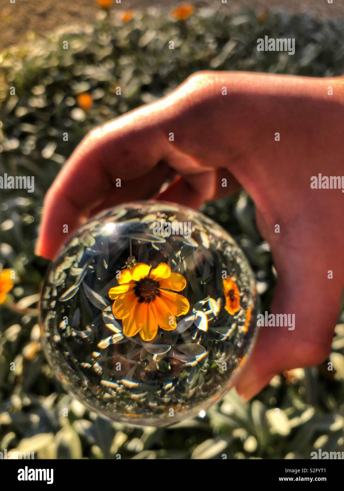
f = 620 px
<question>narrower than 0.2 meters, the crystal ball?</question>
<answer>Yes</answer>
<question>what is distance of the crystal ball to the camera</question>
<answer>0.22 meters</answer>
